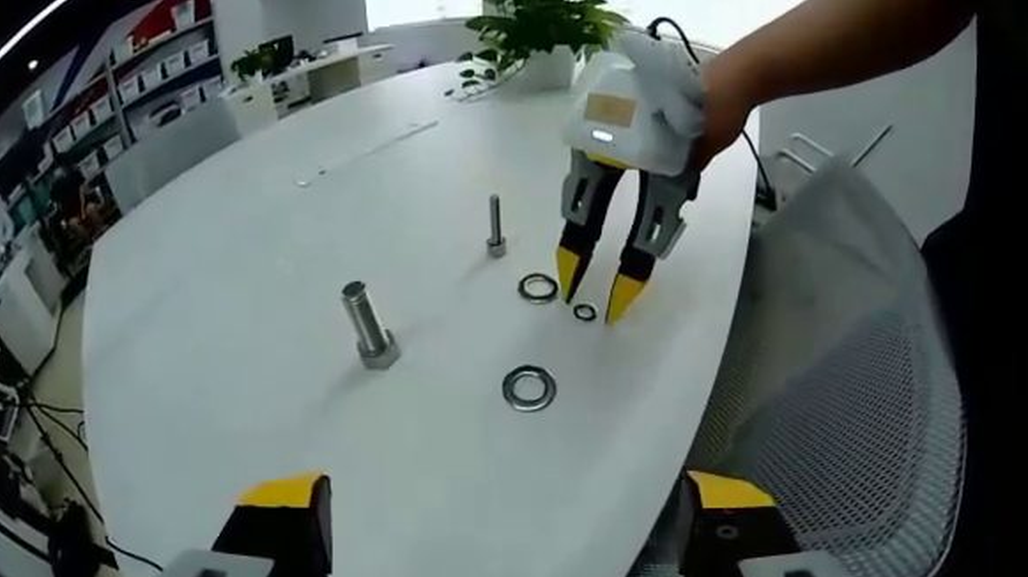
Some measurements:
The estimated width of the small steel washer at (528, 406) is 0.04m.
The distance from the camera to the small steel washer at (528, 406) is 0.24m.
